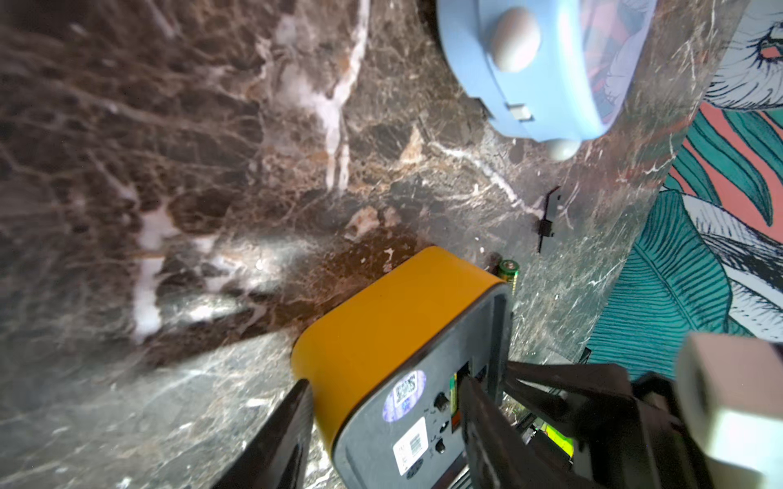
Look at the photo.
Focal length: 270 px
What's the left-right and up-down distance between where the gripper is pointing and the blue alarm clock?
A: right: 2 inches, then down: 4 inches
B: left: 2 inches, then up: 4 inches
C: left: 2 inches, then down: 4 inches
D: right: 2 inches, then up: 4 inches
D: right: 2 inches, then up: 4 inches

